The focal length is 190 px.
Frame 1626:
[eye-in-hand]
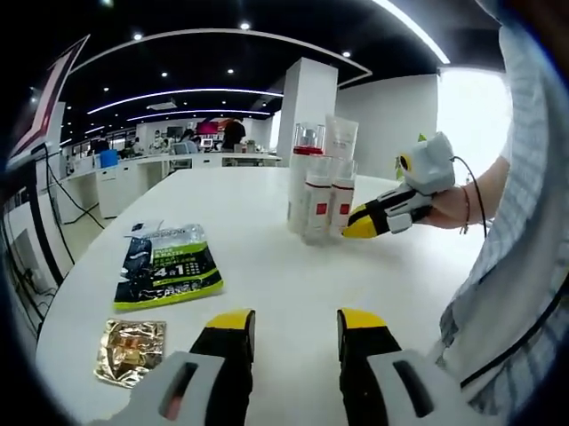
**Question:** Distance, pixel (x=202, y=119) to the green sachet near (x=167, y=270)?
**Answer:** 608.7 centimetres.

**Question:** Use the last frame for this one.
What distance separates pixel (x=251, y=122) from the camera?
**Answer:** 494.5 centimetres.

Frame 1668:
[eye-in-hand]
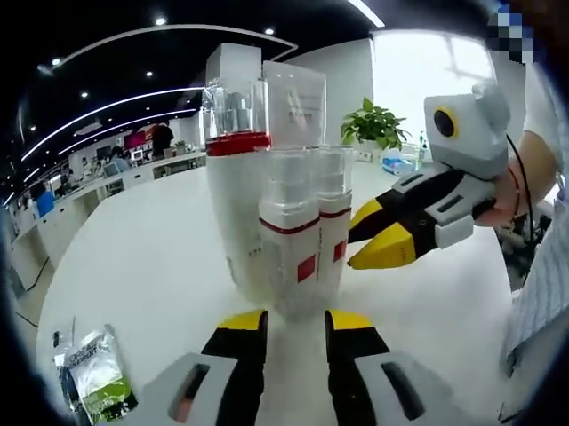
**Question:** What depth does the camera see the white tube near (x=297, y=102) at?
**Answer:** 12.2 centimetres.

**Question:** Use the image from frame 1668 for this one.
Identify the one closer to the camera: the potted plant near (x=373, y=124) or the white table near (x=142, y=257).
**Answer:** The white table.

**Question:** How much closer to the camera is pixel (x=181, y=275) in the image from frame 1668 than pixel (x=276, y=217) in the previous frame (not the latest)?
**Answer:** 17.1 centimetres.

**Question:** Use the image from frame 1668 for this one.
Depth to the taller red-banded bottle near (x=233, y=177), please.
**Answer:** 10.1 centimetres.

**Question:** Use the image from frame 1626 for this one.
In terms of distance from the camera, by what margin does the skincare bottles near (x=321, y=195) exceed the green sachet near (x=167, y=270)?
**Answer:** 7.5 centimetres.

